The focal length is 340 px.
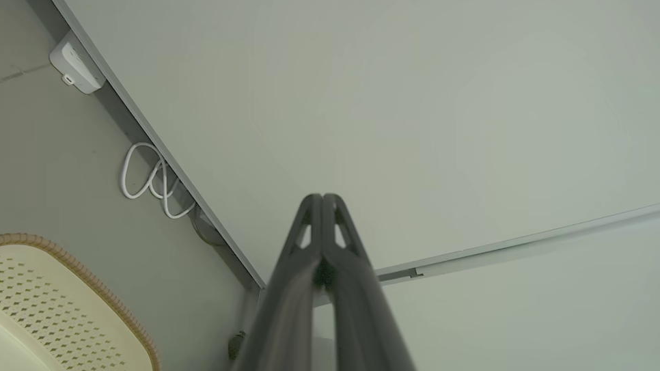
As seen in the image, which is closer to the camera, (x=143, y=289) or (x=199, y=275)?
(x=143, y=289)

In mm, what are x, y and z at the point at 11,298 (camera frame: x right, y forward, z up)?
(-391, 395, -139)

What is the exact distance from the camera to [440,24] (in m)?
0.550

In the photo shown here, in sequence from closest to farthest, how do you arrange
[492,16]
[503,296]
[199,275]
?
[492,16], [199,275], [503,296]

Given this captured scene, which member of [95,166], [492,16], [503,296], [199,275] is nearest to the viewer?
[492,16]

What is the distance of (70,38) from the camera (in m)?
0.596

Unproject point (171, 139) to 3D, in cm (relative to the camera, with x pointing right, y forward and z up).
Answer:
(-33.1, 69.1, 9.7)

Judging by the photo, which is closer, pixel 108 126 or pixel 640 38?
pixel 640 38

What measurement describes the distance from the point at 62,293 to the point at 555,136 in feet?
2.782

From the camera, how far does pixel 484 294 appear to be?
3.071 feet

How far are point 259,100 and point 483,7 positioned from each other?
41.7 cm

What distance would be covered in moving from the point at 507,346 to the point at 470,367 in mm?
163

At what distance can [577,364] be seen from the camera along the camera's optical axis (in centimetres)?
111.3

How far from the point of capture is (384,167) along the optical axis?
712 mm

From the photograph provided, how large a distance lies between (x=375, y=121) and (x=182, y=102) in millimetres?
376

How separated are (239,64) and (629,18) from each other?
67.1cm

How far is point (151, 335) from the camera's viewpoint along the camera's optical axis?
2.083ft

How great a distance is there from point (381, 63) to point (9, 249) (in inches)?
22.52

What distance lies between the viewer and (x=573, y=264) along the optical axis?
0.855 metres

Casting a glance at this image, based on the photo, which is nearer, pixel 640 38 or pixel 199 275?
pixel 640 38

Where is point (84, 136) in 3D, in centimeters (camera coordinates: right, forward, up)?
(-45.9, 61.2, 9.1)

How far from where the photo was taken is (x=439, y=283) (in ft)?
3.022

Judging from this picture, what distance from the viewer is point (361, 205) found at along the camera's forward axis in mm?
773
